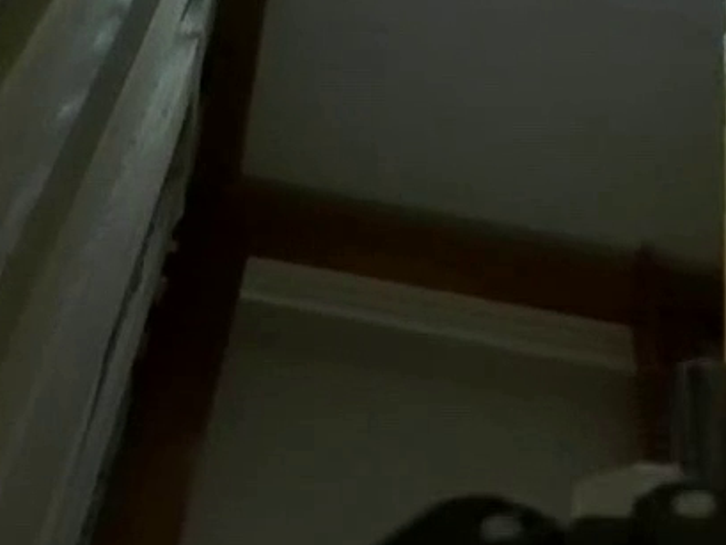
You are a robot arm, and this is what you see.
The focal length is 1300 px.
<question>Quick one: depth of the point at x=343, y=13? Roughly is fine.</question>
<answer>approximately 5ft</answer>
<question>distance camera the point at x=286, y=103
Roughly is fine.</question>
<answer>approximately 5ft</answer>
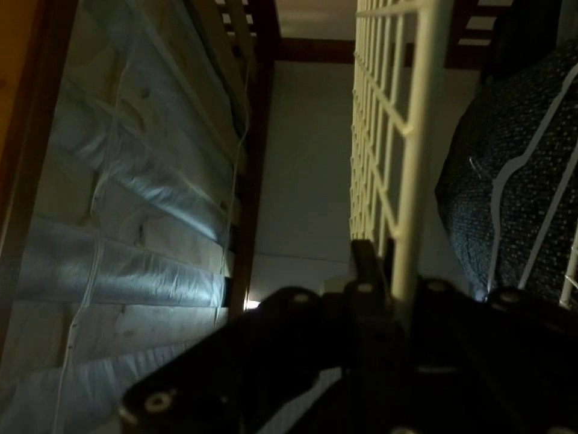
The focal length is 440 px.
<question>Quick one: depth of the point at x=333, y=246? Roughly is fine.</question>
<answer>approximately 5ft</answer>
<question>distance camera the point at x=169, y=275
Roughly is fine.</question>
<answer>approximately 3ft</answer>
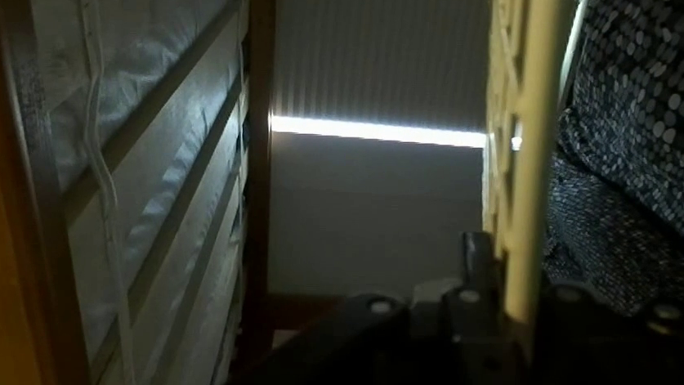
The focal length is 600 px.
<question>Quick one: depth of the point at x=619, y=30? Roughly is fine.</question>
<answer>approximately 3ft</answer>
<question>distance camera the point at x=628, y=149
Roughly is fine.</question>
<answer>approximately 3ft</answer>
